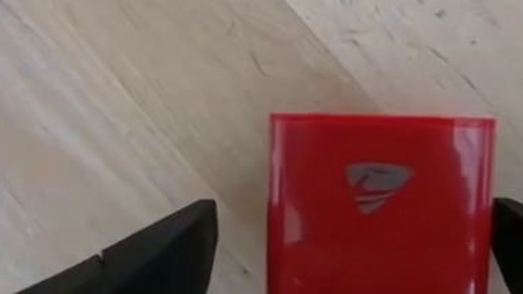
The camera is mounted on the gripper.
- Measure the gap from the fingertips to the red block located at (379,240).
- 0.9 in.
